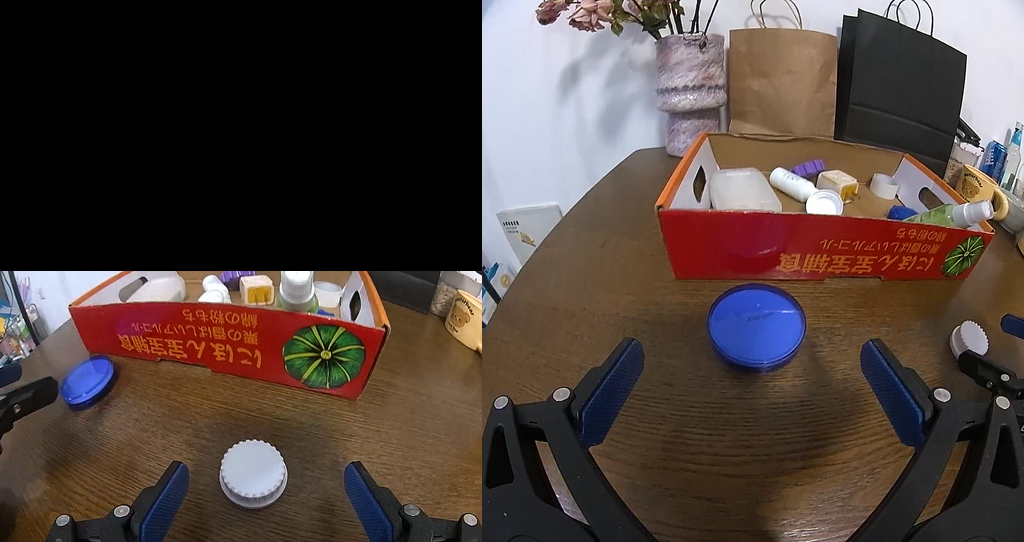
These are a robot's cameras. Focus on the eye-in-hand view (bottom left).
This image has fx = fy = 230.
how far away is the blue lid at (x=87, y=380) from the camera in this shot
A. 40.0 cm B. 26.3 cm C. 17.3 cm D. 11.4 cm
C. 17.3 cm
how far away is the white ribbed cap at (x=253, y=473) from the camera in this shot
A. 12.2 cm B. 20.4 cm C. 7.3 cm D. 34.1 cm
A. 12.2 cm
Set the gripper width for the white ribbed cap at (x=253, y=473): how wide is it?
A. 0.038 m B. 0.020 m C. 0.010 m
A. 0.038 m
